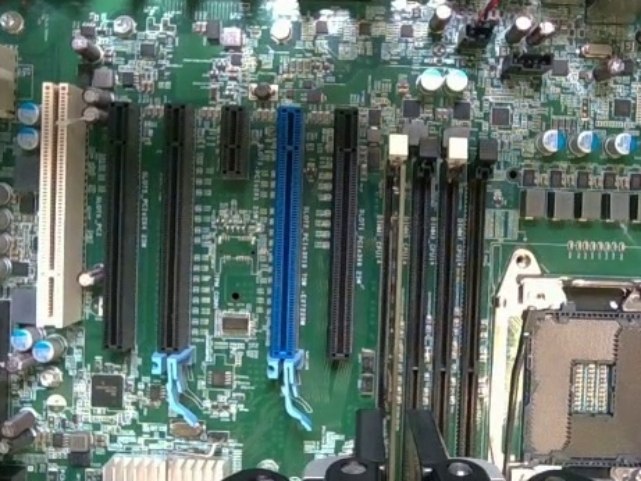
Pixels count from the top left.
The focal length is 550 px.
> Give me the depth of pixel column 602, row 182.
20.1 cm
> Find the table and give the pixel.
I'd need a view that shows the table, and this one doesn't.
> What's the camera depth reading for pixel column 552, row 9?
19.8 cm
> Need depth of the ram at column 396, row 284 from the camera.
20.5 cm
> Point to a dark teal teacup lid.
There isn't a dark teal teacup lid in this view.
> Judging from the image, how far is pixel column 473, row 250 from the bare CPU socket at column 593, row 382?
6.9 cm
